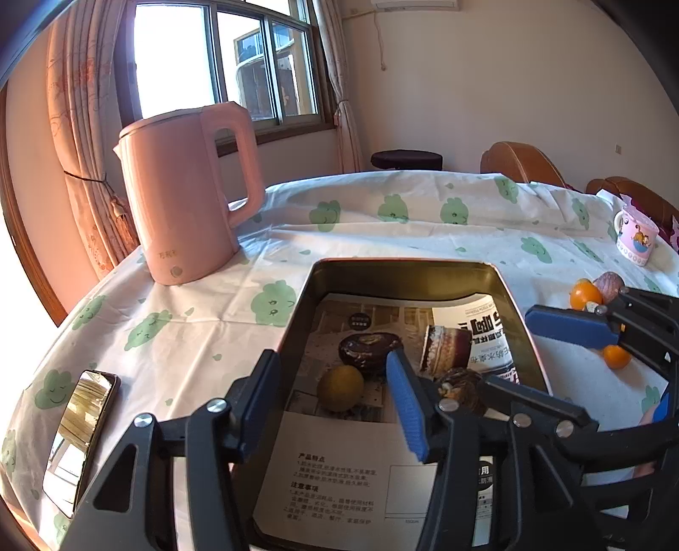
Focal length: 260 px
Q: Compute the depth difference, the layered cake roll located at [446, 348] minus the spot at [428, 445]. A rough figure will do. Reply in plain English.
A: The layered cake roll located at [446, 348] sits deeper in the scene than the spot at [428, 445], by 3 inches.
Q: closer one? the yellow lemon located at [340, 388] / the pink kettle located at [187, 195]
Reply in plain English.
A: Measured from the camera, the closer of the yellow lemon located at [340, 388] and the pink kettle located at [187, 195] is the yellow lemon.
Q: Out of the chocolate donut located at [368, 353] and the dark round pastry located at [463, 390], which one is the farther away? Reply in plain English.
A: Between the chocolate donut located at [368, 353] and the dark round pastry located at [463, 390], the greater distance from the camera belongs to the chocolate donut.
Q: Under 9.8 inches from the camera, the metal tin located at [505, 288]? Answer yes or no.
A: yes
